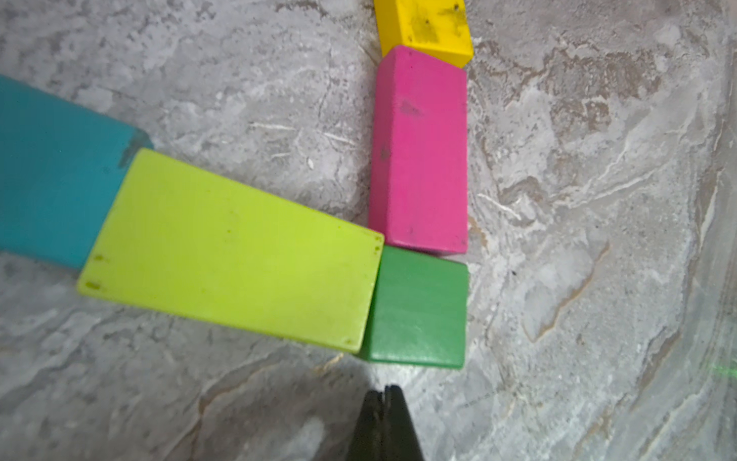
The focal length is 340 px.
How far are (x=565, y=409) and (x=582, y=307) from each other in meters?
0.038

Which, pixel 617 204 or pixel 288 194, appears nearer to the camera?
pixel 288 194

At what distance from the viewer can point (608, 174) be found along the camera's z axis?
16.2 cm

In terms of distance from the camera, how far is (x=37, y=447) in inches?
2.88

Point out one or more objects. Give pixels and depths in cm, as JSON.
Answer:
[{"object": "teal block", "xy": [2, 155], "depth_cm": 6.4}, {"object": "green cube", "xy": [417, 308], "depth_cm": 9.4}, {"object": "lime block", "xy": [232, 250], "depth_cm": 7.7}, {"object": "magenta block", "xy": [419, 150], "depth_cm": 10.1}]

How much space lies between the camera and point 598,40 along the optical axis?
174 millimetres

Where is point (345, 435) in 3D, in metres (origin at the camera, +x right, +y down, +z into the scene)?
(-0.006, 0.052, 0.097)

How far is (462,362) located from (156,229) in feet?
0.269

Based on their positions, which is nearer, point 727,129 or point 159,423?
point 159,423

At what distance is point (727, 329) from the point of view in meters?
0.188

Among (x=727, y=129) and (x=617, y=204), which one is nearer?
(x=617, y=204)

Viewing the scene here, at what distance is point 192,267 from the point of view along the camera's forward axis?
0.241 feet

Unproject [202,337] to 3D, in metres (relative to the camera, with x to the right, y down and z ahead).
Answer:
(-0.040, 0.024, 0.086)

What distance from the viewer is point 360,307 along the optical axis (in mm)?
87

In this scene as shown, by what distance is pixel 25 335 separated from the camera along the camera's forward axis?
7.4 centimetres

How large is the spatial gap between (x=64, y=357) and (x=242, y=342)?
0.114 ft

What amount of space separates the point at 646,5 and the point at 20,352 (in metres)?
0.321

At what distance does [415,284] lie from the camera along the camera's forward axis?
0.094 m
